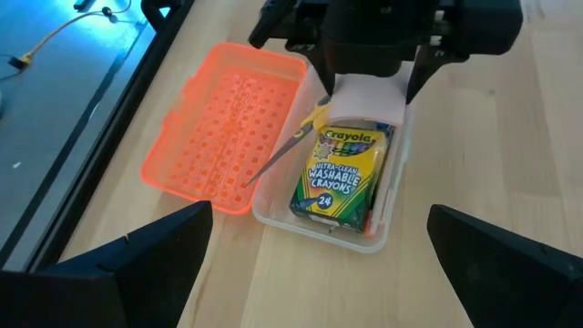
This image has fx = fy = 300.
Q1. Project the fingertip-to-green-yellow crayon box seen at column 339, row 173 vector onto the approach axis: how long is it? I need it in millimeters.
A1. 172 mm.

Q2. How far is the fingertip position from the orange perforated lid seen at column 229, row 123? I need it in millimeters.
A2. 298 mm.

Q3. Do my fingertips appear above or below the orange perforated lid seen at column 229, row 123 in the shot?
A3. Below.

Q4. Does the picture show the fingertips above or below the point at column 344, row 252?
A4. Above.

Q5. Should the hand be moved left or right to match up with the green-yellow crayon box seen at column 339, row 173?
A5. Right.

